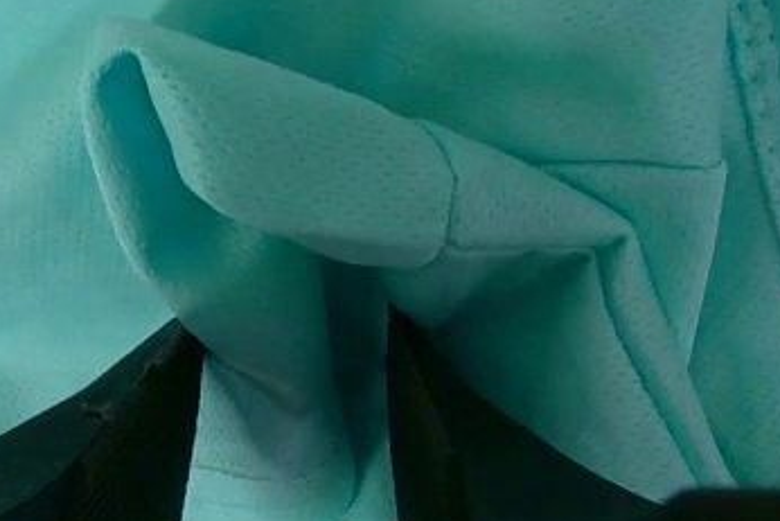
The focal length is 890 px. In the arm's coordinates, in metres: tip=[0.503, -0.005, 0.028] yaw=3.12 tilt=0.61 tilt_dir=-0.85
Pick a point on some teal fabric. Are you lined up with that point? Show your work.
Teal fabric: at (32, 23)
Going straight down, the gripper lands at: (292, 334)
Error right in the image ≈ -0.056 m
Error up in the image ≈ 0.046 m
Image right, in the arm's axes = (cos(yaw), sin(yaw)) = (cos(3.12), sin(3.12)) = (-1.000, 0.022)
Image up, in the arm's axes = (-sin(yaw), cos(yaw)) = (-0.022, -1.000)
Move = error right × image right + error up × image up = -0.056 × (-1.000, 0.022) + 0.046 × (-0.022, -1.000) = (0.055, -0.047) m
New position = tip + move = (0.503, -0.005) + (0.055, -0.047) = (0.558, -0.052) m
Length of the move = √(0.055² + (-0.047)²) = 0.072 m
Lined up (within 0.02 m)? 0.072 ≥ 0.02, so no
